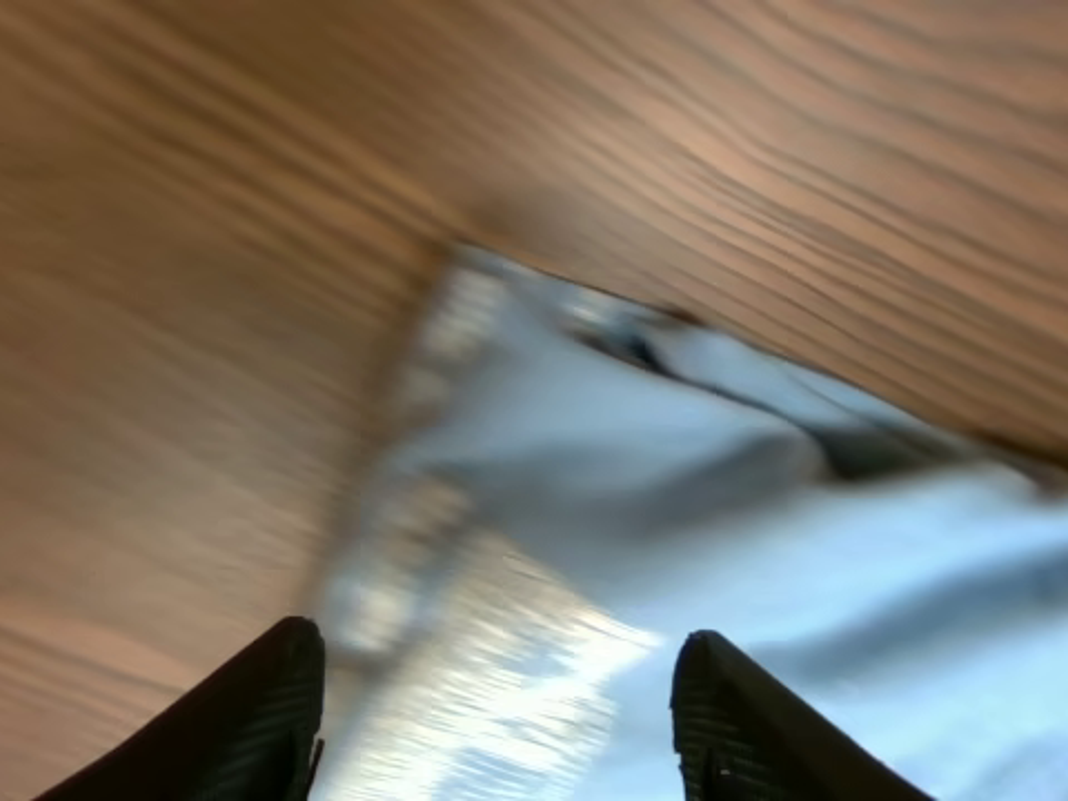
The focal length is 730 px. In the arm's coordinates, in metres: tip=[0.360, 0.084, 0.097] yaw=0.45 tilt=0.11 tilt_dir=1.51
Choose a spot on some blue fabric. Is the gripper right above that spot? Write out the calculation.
Blue fabric: at (639, 488)
Going straight down, the gripper lands at: (480, 392)
Gap right in the picture ~ 0.045 m
Gap up in the picture ~ -0.028 m
Picture right, in the arm's axes = (cos(yaw), sin(yaw)) = (cos(0.45), sin(0.45)) = (0.900, 0.435)
Picture up, in the arm's axes = (-sin(yaw), cos(yaw)) = (-0.435, 0.900)
Move = gap right * picture right + gap up * picture up = 0.045 * (0.900, 0.435) + (-0.028) * (-0.435, 0.900) = (0.053, -0.006) m
Goal = tip + move = (0.360, 0.084) + (0.053, -0.006) = (0.413, 0.078) m
Distance to move = sqrt(0.053**2 + (-0.006)**2) = 0.053 m
Lined up (within 0.02 m)? 0.053 >= 0.02, so no
